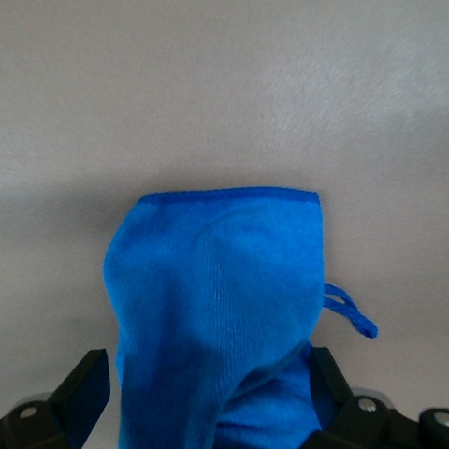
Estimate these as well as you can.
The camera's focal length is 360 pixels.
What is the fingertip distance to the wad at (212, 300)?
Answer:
Approximately 3.0 centimeters.
